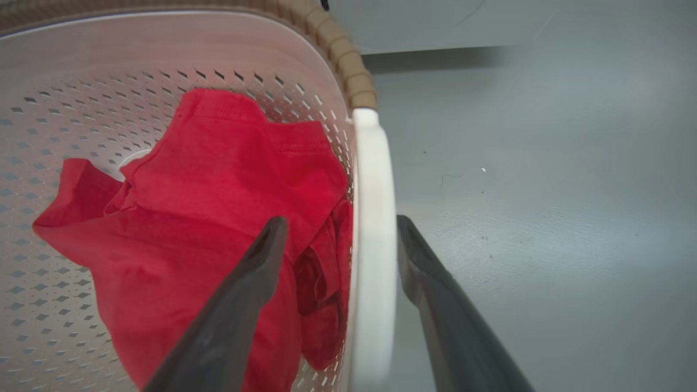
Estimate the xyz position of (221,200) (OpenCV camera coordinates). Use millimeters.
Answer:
(-76, -10, 159)

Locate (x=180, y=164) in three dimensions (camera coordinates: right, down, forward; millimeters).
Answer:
(-105, -33, 164)

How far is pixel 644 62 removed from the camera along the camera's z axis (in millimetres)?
203

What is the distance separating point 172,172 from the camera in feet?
0.529

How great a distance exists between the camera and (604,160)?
0.654 feet

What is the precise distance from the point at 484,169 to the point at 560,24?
144mm

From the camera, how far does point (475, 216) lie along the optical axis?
8.41 inches

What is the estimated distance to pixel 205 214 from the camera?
0.517 ft

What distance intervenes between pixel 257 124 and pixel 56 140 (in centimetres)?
17.4

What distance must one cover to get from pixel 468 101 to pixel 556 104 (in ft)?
0.224

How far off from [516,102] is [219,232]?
245mm

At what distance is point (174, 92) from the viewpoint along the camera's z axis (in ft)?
0.636

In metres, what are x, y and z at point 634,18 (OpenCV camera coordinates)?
(0.238, -0.167, 0.209)

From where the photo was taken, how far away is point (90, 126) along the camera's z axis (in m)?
0.209

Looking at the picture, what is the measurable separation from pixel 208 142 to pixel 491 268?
8.66 inches

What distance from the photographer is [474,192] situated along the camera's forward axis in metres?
0.216

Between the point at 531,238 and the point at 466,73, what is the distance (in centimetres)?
14.8

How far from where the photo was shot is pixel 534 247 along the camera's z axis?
0.202 m
